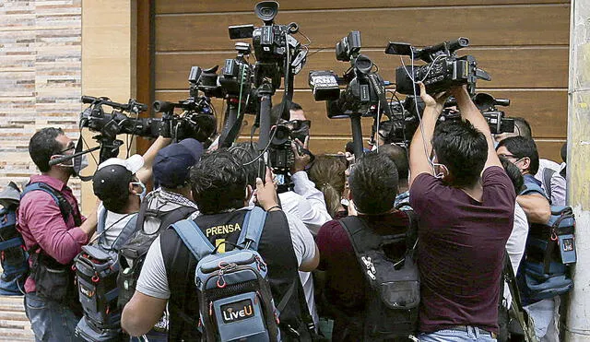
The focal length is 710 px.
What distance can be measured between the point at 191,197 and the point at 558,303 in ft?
6.67

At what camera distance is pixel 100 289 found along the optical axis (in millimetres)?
3375

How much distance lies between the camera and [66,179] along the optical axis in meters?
4.25

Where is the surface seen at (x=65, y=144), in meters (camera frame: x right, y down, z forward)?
(-1.38, -0.16, 4.27)

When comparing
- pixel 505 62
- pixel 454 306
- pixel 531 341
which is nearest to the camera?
pixel 454 306

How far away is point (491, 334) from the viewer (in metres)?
2.82

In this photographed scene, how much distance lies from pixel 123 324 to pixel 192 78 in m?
1.77

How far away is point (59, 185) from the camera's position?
4.15m

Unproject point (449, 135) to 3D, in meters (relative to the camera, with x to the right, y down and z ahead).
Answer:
(0.61, -0.14, 2.79)

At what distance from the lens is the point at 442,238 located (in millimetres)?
2752

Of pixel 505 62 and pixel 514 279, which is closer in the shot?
pixel 514 279

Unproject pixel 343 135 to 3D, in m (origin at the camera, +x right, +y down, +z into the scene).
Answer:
(0.40, -0.30, 5.86)

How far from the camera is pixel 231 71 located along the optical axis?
11.0ft

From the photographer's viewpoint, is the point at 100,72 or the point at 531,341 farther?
the point at 100,72

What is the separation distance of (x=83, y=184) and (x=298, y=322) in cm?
369

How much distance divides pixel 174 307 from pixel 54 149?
188cm

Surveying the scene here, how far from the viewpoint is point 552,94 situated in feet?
18.0

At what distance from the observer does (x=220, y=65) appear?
6.01 meters

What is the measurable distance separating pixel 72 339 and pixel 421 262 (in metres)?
2.16

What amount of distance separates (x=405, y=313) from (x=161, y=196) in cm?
125

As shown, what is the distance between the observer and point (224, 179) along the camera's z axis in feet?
8.68

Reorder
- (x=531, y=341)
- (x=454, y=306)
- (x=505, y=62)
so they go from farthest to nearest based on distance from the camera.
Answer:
(x=505, y=62) > (x=531, y=341) > (x=454, y=306)

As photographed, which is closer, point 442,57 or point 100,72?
point 442,57
